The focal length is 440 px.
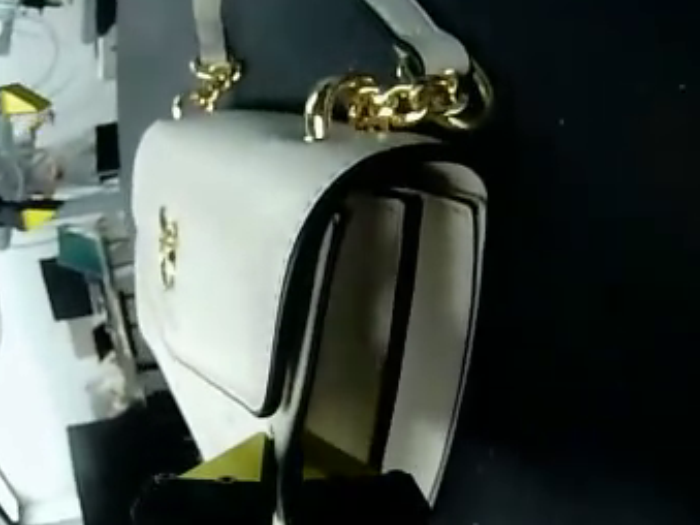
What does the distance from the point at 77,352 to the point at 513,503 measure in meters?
3.931

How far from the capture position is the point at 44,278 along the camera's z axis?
2.680 m

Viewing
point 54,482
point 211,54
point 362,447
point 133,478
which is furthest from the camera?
point 54,482

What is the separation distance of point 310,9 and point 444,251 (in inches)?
4.18

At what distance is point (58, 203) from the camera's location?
294mm

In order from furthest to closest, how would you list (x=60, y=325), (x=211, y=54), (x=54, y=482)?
(x=54, y=482), (x=60, y=325), (x=211, y=54)

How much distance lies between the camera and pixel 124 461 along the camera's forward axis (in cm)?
128.1

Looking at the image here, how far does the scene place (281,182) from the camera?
9.6 cm

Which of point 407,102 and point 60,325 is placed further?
point 60,325

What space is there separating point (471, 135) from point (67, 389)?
4.238 meters

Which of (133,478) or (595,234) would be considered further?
(133,478)

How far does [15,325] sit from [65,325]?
1.445 feet

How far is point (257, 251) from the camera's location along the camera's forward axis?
3.87 inches

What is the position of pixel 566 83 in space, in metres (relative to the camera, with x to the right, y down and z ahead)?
(0.047, -0.037, 0.078)

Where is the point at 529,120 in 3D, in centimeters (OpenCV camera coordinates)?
(4.1, -3.1, 8.8)

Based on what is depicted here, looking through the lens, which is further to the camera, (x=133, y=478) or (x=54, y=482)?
(x=54, y=482)

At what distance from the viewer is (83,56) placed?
2308 millimetres

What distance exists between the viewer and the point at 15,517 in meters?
3.102

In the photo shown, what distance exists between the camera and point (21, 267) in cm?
261.2

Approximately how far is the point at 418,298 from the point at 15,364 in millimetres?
4026

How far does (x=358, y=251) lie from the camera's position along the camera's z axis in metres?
0.114

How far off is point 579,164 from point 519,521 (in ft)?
0.315

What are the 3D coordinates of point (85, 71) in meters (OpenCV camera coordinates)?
(-1.738, -1.325, 2.364)
